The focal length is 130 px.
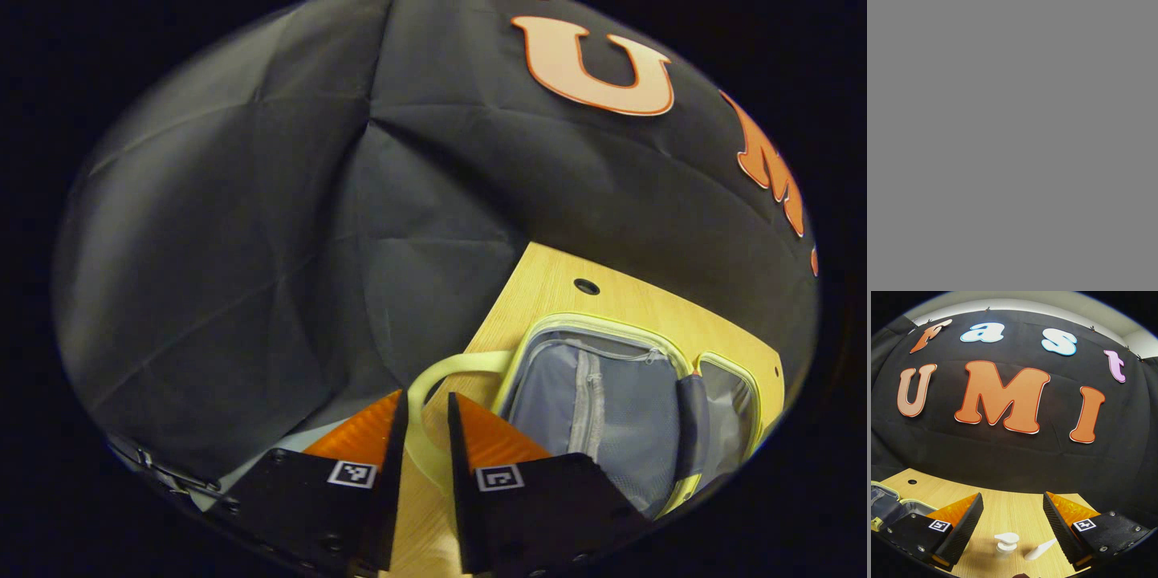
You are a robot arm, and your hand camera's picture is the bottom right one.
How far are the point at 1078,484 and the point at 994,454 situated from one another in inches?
19.59

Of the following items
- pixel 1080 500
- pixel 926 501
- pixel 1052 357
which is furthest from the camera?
pixel 1080 500

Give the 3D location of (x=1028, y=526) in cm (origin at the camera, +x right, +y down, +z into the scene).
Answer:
(5.5, 39.5, 36.7)

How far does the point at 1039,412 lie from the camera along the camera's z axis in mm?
506

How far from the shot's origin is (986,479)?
1.886 ft

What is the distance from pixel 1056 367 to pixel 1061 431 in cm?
32.6

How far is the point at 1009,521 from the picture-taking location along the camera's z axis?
389 millimetres

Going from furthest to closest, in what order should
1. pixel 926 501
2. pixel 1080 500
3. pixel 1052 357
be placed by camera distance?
1. pixel 1080 500
2. pixel 1052 357
3. pixel 926 501

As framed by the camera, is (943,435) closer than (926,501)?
No

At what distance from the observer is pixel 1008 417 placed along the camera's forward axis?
19.72 inches

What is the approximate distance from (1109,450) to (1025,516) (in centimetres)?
57.3

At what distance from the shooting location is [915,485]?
0.436 metres

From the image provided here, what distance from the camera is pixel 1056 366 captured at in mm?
477

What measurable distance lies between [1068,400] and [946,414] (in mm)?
532

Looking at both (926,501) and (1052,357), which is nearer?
(926,501)

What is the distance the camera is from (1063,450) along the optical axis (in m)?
0.547

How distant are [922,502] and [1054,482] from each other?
597 millimetres

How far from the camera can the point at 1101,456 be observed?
1.848 feet

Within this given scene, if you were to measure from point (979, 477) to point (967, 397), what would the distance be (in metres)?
0.420

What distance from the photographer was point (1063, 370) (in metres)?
0.481

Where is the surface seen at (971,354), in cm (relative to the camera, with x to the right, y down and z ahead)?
(-19.2, -42.2, 45.8)

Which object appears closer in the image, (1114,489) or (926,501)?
(926,501)

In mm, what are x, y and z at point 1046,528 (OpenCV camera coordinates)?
(128, 409, 360)
